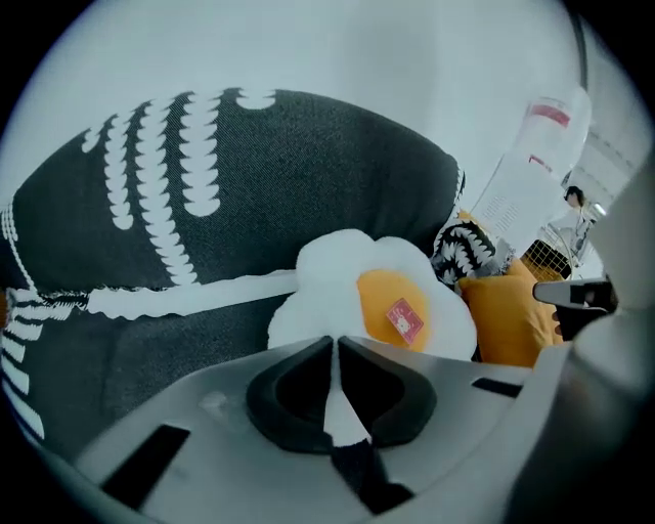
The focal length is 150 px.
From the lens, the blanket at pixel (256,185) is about 0.165 m away.
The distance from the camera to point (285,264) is 0.250 m.
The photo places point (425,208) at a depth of 0.289 m.
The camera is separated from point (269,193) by 0.176 m.
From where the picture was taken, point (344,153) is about 0.185 m away.
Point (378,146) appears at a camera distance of 0.198 m.
